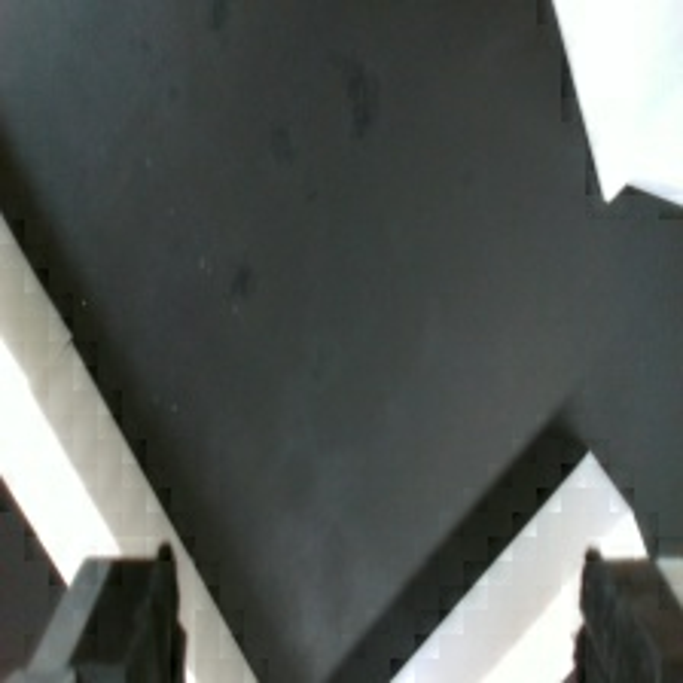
Looking through the camera, the spot at (449, 245) is about 19.1 centimetres away.
The spot at (498, 285) sits 19.5 centimetres from the camera.
In this image, the depth of the spot at (394, 224) is roughly 18.9 centimetres.
The spot at (556, 361) has a depth from the camera of 20.1 centimetres.
The image puts the spot at (138, 150) at a depth of 17.9 centimetres.
By my estimate, the spot at (413, 452) is 20.5 centimetres from the camera.
